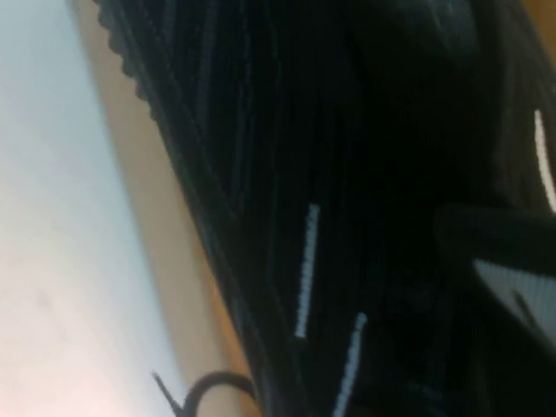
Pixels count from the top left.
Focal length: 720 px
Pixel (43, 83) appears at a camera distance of 351 mm.
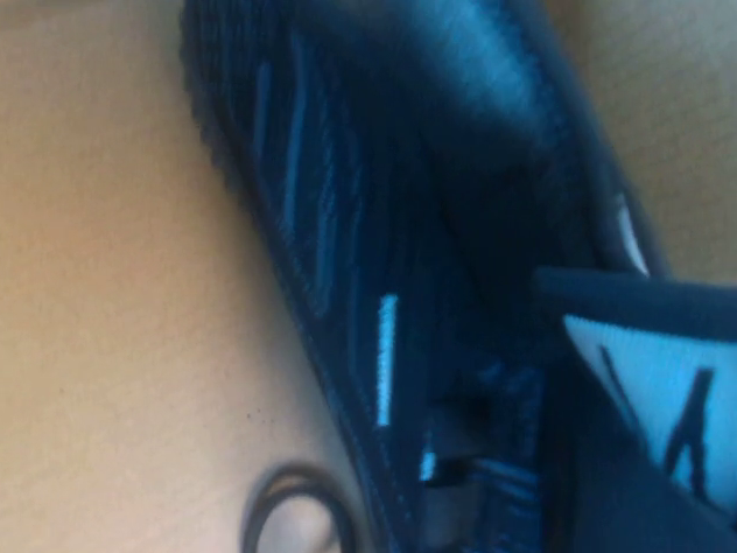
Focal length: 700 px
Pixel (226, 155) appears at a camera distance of 211 mm.
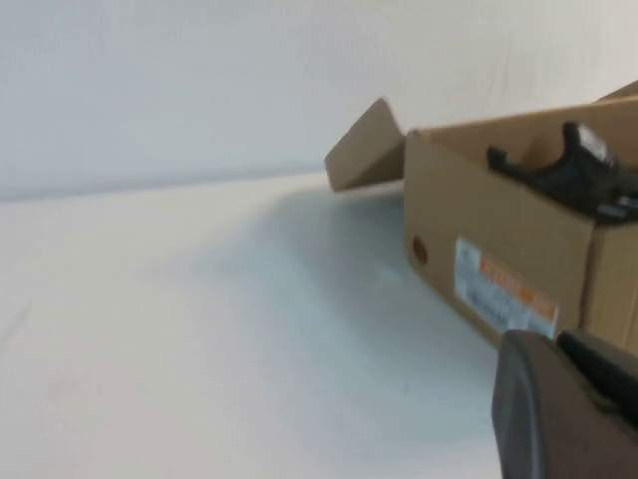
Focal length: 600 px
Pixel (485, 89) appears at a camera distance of 759 mm.
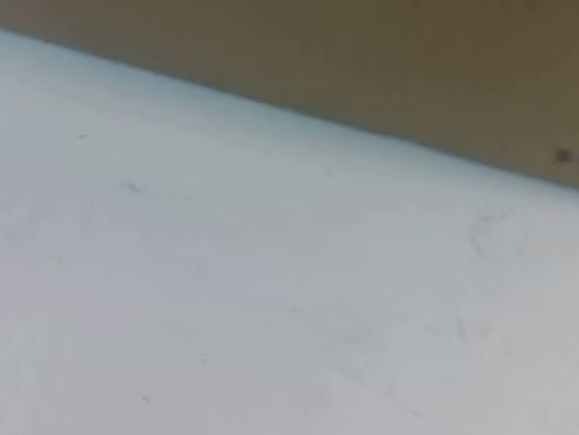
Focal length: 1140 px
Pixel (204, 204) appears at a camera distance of 408 mm.
